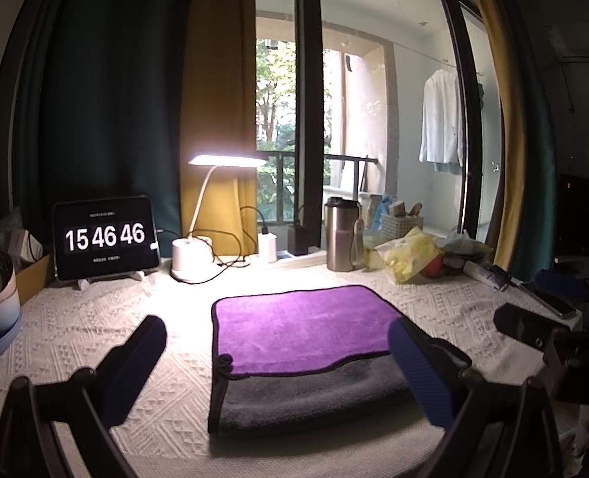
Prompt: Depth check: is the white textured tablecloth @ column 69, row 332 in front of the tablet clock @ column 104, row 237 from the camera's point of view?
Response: Yes.

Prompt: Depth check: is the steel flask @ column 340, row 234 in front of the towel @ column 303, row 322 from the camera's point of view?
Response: No.

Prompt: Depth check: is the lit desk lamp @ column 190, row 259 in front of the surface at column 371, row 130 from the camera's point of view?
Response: Yes.

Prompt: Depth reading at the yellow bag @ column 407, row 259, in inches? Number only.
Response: 20.6

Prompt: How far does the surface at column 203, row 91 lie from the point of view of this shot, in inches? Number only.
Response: 19.6

